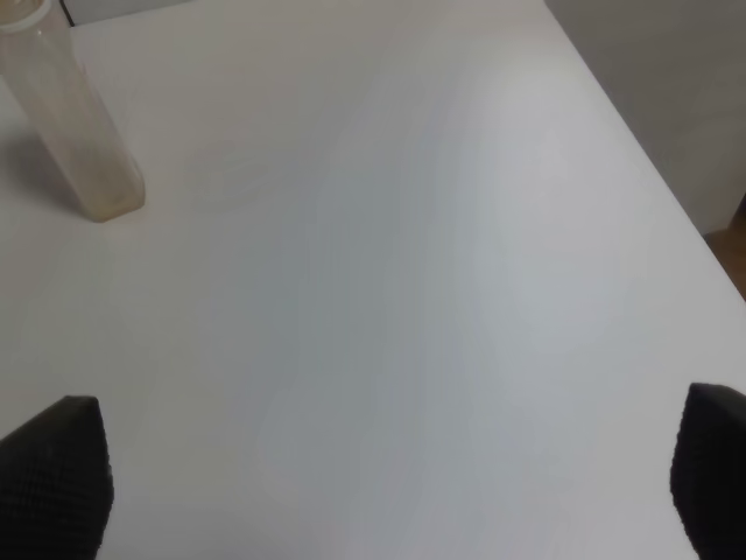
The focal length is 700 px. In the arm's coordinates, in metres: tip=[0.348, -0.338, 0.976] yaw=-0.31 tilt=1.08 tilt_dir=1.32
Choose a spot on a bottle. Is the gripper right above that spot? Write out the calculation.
Bottle: at (72, 128)
Where the gripper would land: below the image
Gap right in the image: about -0.201 m
Gap up in the image: about 0.296 m
Image right, in the arm's axes = (cos(yaw), sin(yaw)) = (cos(-0.31), sin(-0.31)) = (0.952, -0.305)
Image up, in the arm's axes = (-sin(yaw), cos(yaw)) = (0.305, 0.952)
Move = gap right * image right + gap up * image up = -0.201 * (0.952, -0.305) + 0.296 * (0.305, 0.952) = (-0.101, 0.343) m
New position = tip + move = (0.348, -0.338) + (-0.101, 0.343) = (0.247, 0.005) m
Length of the move = sqrt((-0.101)^2 + 0.343^2) = 0.358 m
Lined up (within 0.02 m)? 0.358 >= 0.02, so no
